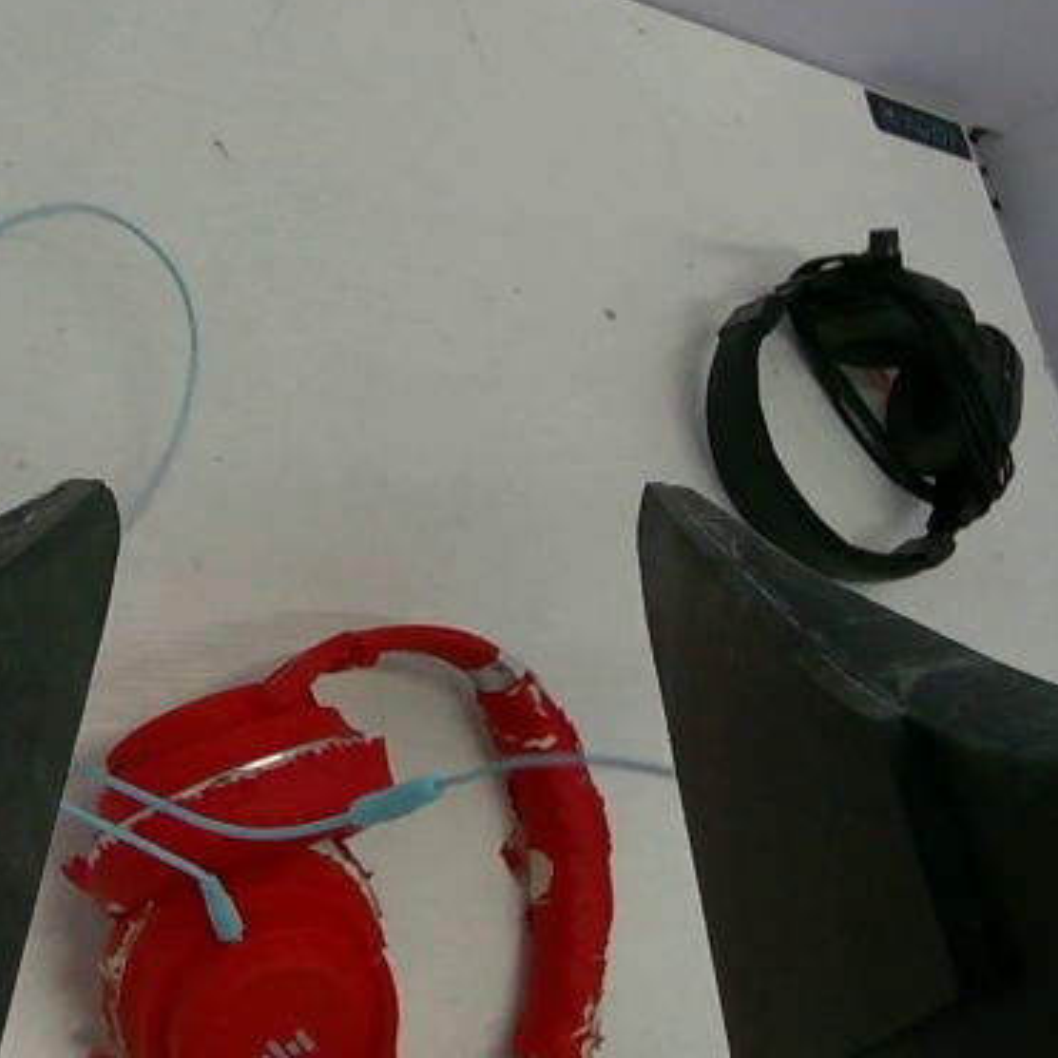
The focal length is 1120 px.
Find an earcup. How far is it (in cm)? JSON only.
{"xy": [303, 988], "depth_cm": 30.1}
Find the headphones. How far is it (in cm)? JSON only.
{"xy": [868, 315], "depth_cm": 57.8}
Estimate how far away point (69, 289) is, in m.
0.415
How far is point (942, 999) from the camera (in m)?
0.069
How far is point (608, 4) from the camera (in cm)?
65.5
